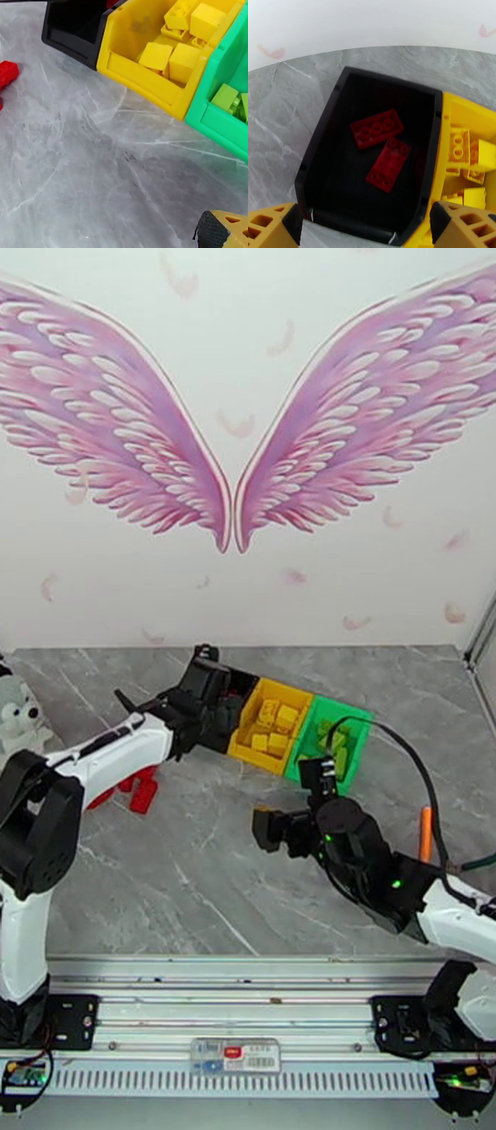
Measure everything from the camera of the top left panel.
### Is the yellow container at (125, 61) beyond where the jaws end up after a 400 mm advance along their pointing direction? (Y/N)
N

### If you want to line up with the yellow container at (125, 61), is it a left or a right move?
right

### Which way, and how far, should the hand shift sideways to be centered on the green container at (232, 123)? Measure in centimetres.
right 12.1 cm

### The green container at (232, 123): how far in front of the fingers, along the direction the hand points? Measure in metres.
around 0.104 m

